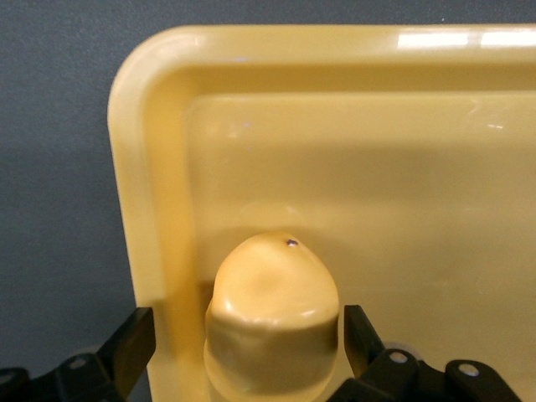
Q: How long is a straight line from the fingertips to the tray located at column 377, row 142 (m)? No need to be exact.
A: Distance is 0.11 meters.
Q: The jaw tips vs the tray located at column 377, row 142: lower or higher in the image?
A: In the image, the jaw tips appear lower than the tray located at column 377, row 142.
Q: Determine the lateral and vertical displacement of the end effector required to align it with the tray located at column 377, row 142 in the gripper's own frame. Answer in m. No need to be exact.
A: You'd move 0.06 meters to the right and 0.09 meters up.
